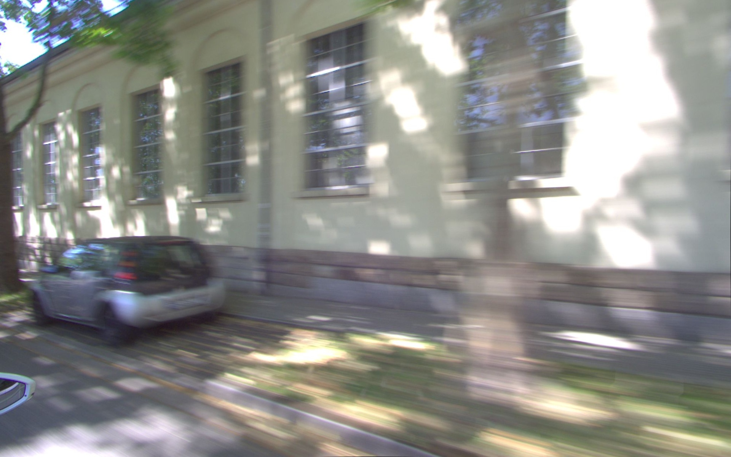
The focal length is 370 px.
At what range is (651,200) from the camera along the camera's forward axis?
197 inches

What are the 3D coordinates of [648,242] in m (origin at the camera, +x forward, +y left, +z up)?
(5.01, -3.79, -0.08)

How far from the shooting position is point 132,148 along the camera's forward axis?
11988 millimetres

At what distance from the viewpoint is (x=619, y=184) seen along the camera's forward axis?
5.17 m

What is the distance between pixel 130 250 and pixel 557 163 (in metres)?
6.57

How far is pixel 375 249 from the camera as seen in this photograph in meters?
7.27

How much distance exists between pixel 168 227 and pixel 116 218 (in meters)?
3.07

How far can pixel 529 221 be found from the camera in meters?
2.99

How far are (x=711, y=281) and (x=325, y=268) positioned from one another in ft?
19.7

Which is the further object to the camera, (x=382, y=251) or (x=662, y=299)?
(x=382, y=251)

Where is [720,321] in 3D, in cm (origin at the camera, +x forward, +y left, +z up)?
(457, -433, -101)

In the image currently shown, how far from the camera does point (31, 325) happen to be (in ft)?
21.0

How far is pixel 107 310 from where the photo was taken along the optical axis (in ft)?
17.0

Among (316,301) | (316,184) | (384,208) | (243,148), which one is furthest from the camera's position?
(243,148)

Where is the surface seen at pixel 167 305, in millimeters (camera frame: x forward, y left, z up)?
(5198, 2763, -941)

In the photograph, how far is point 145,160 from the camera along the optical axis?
12.4 m

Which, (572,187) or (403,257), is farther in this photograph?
(403,257)

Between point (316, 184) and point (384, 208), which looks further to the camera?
point (316, 184)

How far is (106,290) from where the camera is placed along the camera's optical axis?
5.21 metres

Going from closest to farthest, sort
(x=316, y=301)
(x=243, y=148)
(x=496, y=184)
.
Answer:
1. (x=496, y=184)
2. (x=316, y=301)
3. (x=243, y=148)

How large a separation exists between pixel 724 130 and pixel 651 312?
2.36 meters

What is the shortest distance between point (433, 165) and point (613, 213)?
2786 millimetres

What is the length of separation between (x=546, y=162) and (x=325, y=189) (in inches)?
170
